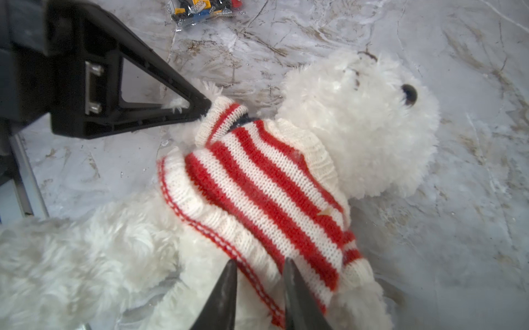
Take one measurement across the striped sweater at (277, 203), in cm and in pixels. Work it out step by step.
Physical size ≈ 7.7 cm
Opposite edges: (224, 251), (330, 158)
Size in pixels = sqrt((330 - 224)^2 + (251 - 158)^2) = 141 px
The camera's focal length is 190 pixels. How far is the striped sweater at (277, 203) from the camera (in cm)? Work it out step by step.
Depth = focal length * physical size / size in pixels = 190 * 7.7 / 141 = 10.4 cm
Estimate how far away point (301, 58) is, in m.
0.258
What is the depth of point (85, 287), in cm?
9.6
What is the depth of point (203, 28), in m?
0.289
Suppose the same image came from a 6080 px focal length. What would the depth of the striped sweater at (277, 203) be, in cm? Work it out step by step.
Depth = focal length * physical size / size in pixels = 6080 * 7.7 / 141 = 332.0 cm
